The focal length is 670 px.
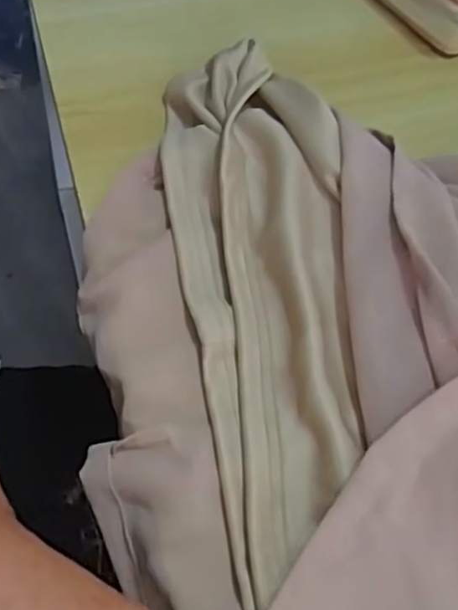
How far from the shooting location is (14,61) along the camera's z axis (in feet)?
4.33

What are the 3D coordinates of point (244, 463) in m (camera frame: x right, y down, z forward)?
(0.006, 0.070, 0.322)

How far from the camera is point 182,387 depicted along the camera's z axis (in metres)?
0.34

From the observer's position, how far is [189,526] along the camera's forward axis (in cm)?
30.8

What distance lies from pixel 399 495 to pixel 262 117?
0.729 feet

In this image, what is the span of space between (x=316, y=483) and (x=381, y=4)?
1.248 feet

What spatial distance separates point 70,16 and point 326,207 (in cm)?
26.6

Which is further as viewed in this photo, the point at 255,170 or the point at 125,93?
the point at 125,93

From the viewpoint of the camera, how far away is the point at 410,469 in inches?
12.18

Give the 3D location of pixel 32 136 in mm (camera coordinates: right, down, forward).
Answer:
(-401, -341, 1303)

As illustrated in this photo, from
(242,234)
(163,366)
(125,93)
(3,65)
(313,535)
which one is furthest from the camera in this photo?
(3,65)

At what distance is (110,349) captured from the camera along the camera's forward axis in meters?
0.34

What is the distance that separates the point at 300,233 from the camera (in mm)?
364

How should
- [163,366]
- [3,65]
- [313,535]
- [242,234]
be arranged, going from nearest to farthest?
[313,535] → [163,366] → [242,234] → [3,65]

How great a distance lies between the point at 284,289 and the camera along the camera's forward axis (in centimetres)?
35.3

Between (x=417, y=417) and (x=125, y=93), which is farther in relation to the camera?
(x=125, y=93)

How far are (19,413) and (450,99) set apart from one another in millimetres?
398

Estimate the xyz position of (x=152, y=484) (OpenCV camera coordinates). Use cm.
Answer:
(-3.4, 7.8, 31.2)

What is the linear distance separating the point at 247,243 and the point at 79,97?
0.17m

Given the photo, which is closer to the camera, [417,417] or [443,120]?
[417,417]

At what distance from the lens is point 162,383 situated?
33.5cm

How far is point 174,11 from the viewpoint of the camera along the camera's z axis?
480 mm

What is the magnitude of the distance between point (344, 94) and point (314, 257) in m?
0.16
